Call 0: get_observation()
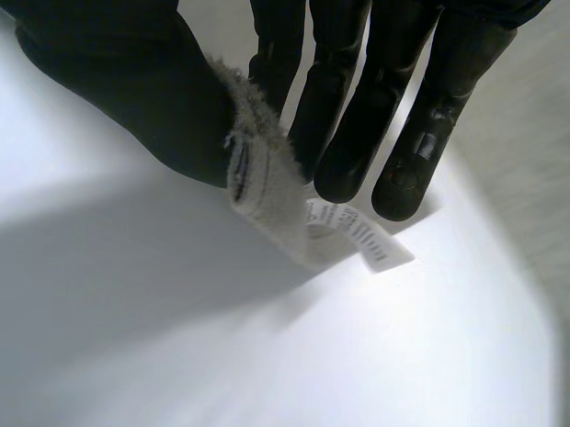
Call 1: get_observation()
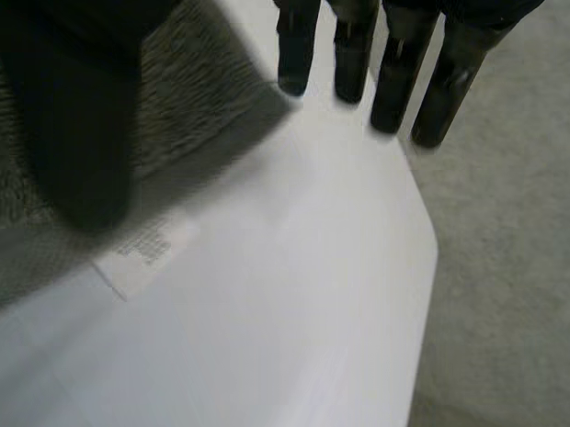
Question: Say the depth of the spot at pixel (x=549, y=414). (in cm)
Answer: 66.0 centimetres.

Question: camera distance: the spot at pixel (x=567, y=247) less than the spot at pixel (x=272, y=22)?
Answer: No.

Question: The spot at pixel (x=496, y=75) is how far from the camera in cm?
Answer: 48.1 centimetres.

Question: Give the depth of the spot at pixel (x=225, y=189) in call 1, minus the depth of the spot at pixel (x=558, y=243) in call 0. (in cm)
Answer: -34.3 centimetres.

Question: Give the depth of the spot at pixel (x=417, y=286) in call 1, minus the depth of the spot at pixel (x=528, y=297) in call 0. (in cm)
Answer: -13.4 centimetres.

